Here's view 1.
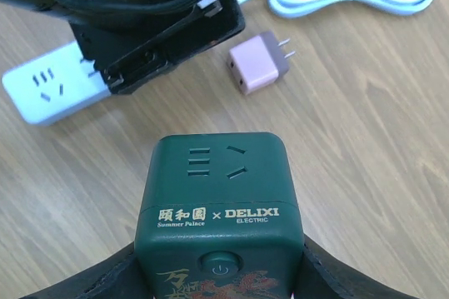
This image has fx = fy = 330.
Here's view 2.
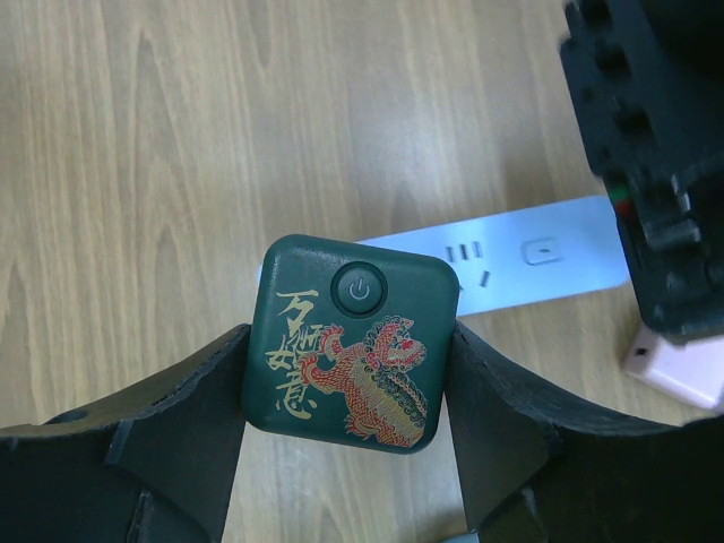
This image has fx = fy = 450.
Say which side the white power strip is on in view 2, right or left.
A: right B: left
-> A
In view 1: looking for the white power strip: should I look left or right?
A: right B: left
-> B
